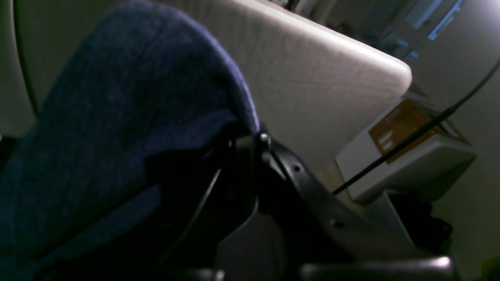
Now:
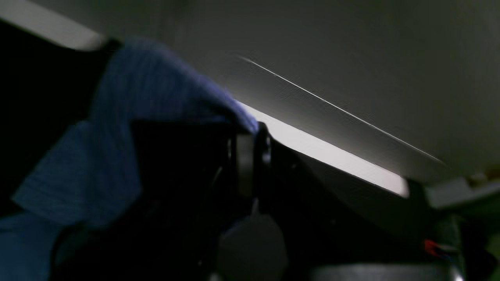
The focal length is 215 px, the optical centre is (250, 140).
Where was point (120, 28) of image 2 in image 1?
out of view
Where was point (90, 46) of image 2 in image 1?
out of view
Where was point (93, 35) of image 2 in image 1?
out of view
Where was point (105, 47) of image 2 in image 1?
out of view
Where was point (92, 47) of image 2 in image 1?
out of view
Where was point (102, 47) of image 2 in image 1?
out of view
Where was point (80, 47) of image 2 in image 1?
out of view
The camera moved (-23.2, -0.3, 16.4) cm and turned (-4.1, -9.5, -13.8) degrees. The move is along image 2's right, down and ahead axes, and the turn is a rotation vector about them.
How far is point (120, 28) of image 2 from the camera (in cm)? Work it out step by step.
Same point in image 1: out of view, so can't triangulate
Depth: about 35.5 cm
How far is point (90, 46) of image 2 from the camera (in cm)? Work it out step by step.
Same point in image 1: out of view, so can't triangulate
Depth: about 36.1 cm
